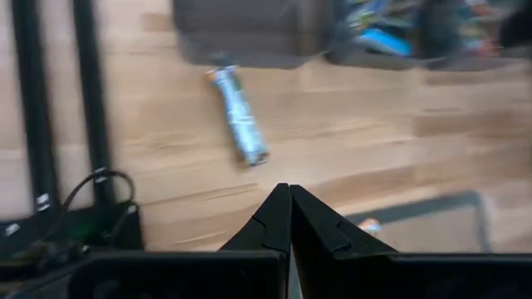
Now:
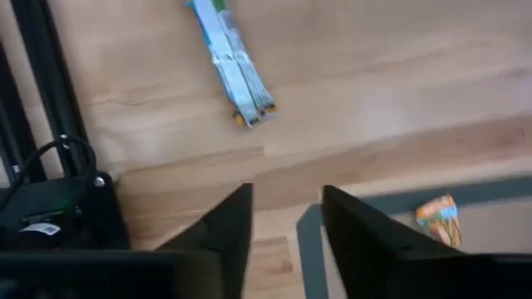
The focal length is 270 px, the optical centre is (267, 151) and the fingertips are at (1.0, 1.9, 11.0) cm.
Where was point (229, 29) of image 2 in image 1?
[243, 102]
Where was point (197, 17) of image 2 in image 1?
[221, 92]
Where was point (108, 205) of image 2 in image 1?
[135, 231]
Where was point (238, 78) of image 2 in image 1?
[247, 134]
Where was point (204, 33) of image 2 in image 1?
[226, 103]
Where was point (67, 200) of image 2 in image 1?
[96, 227]
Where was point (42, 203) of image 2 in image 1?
[75, 229]
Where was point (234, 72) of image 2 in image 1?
[245, 130]
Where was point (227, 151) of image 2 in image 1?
[232, 187]
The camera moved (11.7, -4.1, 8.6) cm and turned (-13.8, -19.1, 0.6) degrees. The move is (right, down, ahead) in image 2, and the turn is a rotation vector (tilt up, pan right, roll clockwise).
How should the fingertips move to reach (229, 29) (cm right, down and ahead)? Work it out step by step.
In image 1: (243, 102)
Lens distortion: small
Corrected for the turn = (243, 102) rotated by (13.8, 19.1, -0.6) degrees = (336, 27)
Disparity in x = 336 - 229 = 107 px
Pixels from centre = 336 - 267 = 69 px
Depth = (focal length × move right - pixels from centre × move ahead) / disparity = (270 × 11.7 - 69 × 8.6) / 107 = (3159 - 593.4) / 107 = 2565.6 / 107 = 24.0 cm
Right of the camera ≈ -3.4 cm
Down from the camera ≈ -11.0 cm
From the fingertips = (right, down, depth) - fingertips = (-3.4, -11.0, 24.0) - (1.0, 1.9, 11.0) = (-4.4, -12.9, 13.0) cm
Between the fingers? no
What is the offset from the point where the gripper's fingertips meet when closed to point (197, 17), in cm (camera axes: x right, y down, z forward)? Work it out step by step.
In image 1: (221, 92)
Lens distortion: small
Corrected for the turn = (221, 92) rotated by (13.8, 19.1, -0.6) degrees = (311, 18)
Disparity in x = 311 - 197 = 114 px
Pixels from centre = 311 - 267 = 44 px
Depth = (focal length × move right - pixels from centre × move ahead) / disparity = (270 × 11.7 - 44 × 8.6) / 114 = (3159 - 378.4) / 114 = 2780.6 / 114 = 24.4 cm
Right of the camera ≈ -6.4 cm
Down from the camera ≈ -12.3 cm
From the fingertips = (right, down, depth) - fingertips = (-6.4, -12.3, 24.4) - (1.0, 1.9, 11.0) = (-7.4, -14.2, 13.4) cm
Between the fingers? no
